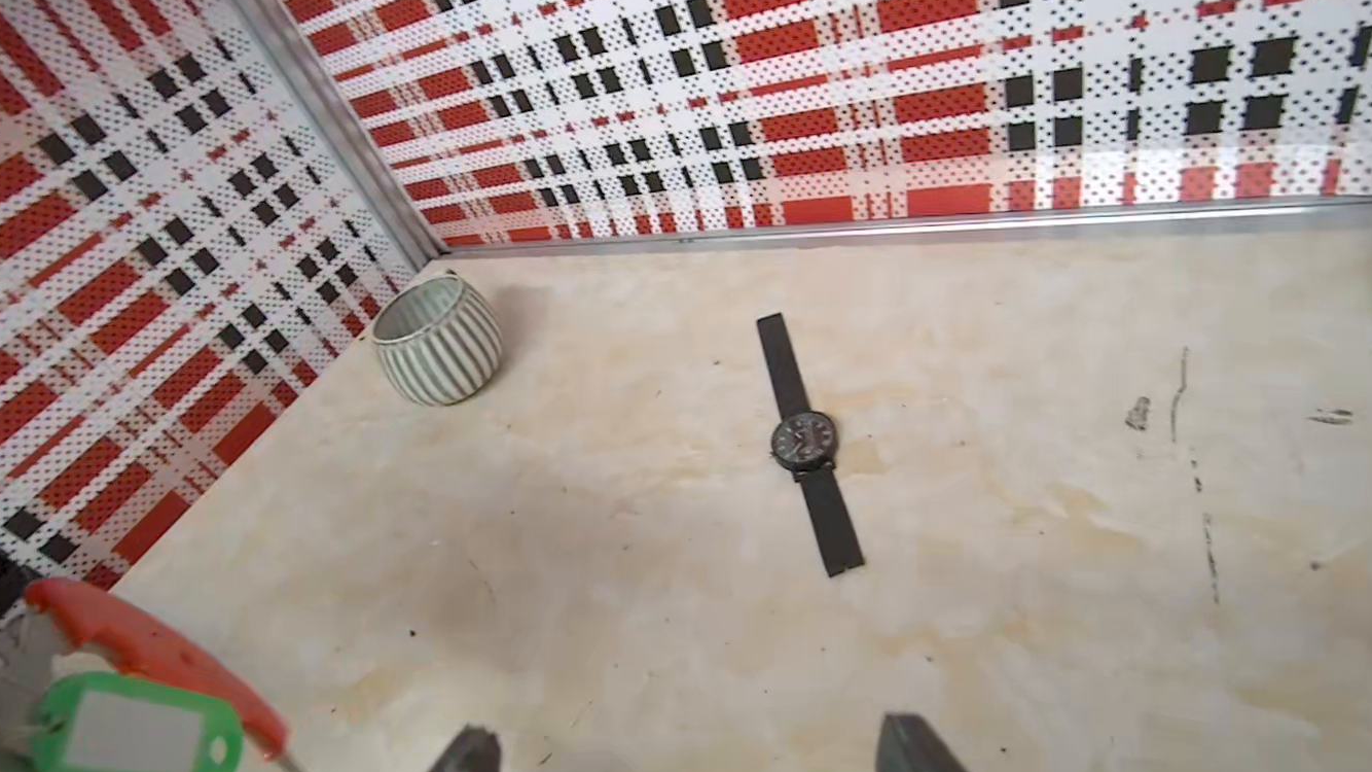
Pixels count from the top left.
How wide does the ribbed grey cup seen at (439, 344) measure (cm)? About 10 cm
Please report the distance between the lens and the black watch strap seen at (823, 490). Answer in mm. About 399 mm
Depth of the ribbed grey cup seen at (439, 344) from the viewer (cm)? About 56 cm
